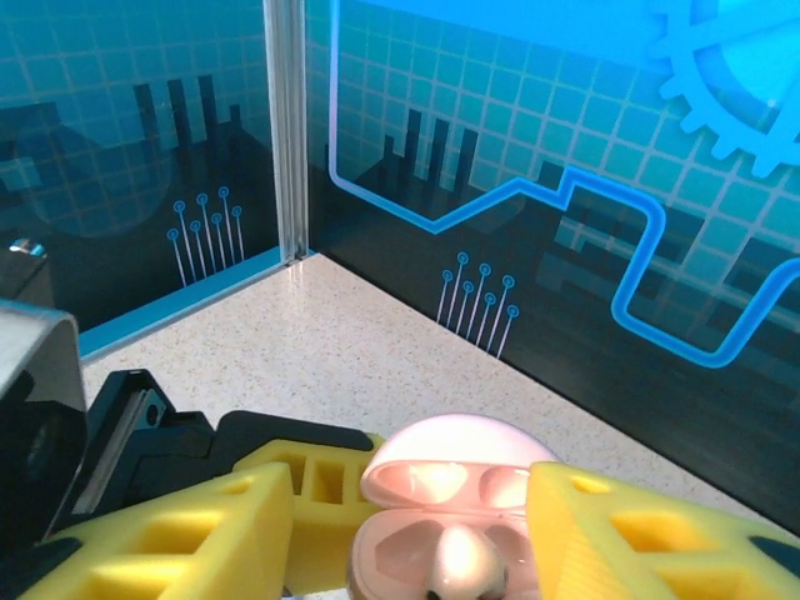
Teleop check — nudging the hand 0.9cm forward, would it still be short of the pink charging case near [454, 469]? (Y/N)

Y

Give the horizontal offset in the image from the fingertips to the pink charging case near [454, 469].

1.1cm to the right.

